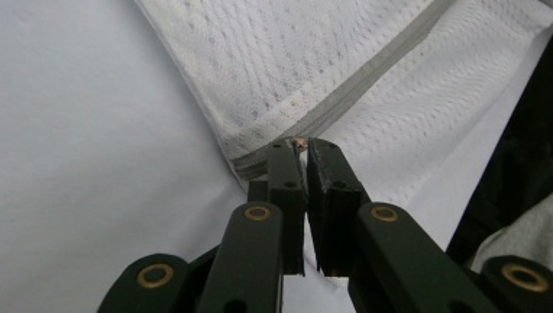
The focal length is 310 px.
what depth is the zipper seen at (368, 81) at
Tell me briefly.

Estimated at 17.0 centimeters.

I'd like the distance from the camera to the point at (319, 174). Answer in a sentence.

It's about 8.7 centimeters away.

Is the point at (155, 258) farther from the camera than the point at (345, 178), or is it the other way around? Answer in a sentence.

I think the point at (345, 178).

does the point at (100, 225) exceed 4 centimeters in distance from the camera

Yes.

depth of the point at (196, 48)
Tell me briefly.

Around 11.8 centimeters.

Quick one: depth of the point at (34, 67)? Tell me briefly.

Roughly 9.1 centimeters.

